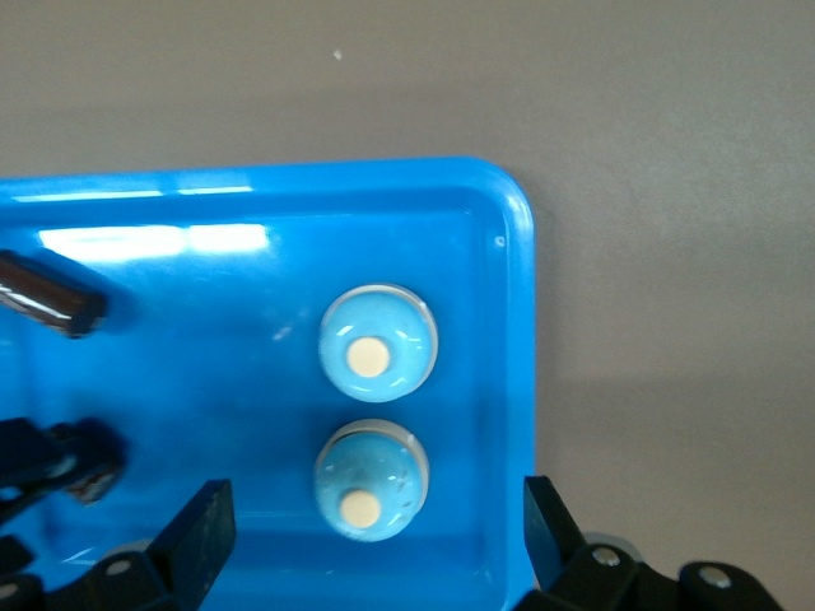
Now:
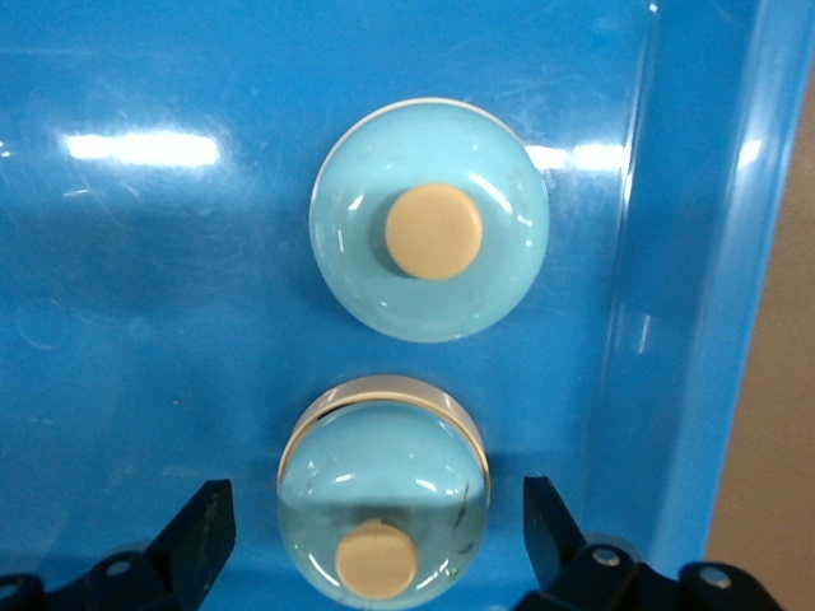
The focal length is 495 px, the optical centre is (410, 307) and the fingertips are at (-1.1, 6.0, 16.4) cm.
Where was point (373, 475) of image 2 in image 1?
[358, 468]
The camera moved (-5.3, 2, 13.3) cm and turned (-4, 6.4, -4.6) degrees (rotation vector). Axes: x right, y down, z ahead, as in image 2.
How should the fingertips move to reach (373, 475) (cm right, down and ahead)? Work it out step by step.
Match in image 1: (358, 468)
Lens distortion: small
Corrected for the turn = (358, 468) rotated by (4, -6.4, 4.6) degrees = (291, 426)
Disparity in x = 291 - 373 = -82 px
Pixels from centre = 291 - 410 = -119 px
Depth = (focal length * move right - pixels from centre * move ahead) / disparity = (495 * (-5.3) - (-119) * 13.3) / (-82) = (-2623.5 - (-1582.7)) / (-82) = -1040.8 / (-82) = 12.7 cm
Right of the camera = (x - centre x) * depth / focal length = (373 - 410) * 12.7 / 495 = -0.9 cm
Down from the camera = (y - centre y) * depth / focal length = (475 - 307) * 12.7 / 495 = 4.3 cm
From the fingertips = (right, down, depth) - fingertips = (-0.9, 4.3, 12.7) - (-1.1, 6.0, 16.4) = (0.2, -1.7, -3.7) cm
Would closing now pinch that exact spot? no
